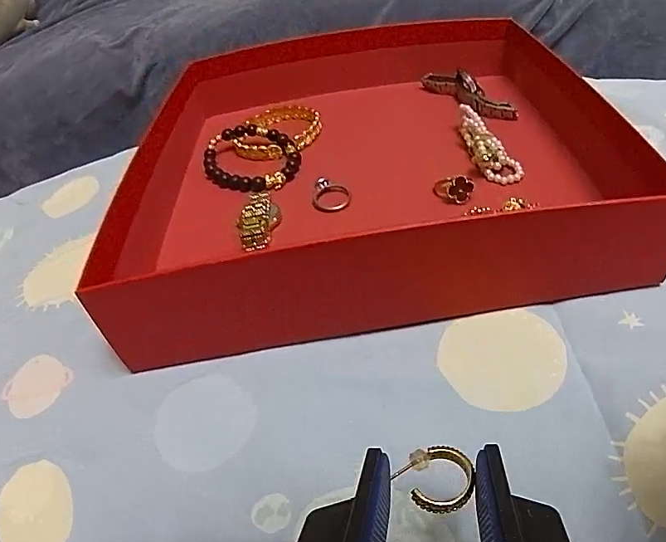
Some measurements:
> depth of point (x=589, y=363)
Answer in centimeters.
The depth of point (x=589, y=363) is 17.4 centimeters.
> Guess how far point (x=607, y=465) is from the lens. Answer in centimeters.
In camera coordinates, point (x=607, y=465) has a depth of 14.4 centimeters.
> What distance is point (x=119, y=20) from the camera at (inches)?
Point (x=119, y=20) sits 31.8 inches from the camera.
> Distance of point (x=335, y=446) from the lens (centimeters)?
The distance from the camera to point (x=335, y=446) is 16.9 centimeters.
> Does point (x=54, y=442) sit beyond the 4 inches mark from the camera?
yes
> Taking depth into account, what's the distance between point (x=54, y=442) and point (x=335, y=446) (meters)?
Point (x=335, y=446) lies at a distance from point (x=54, y=442) of about 0.124 meters.
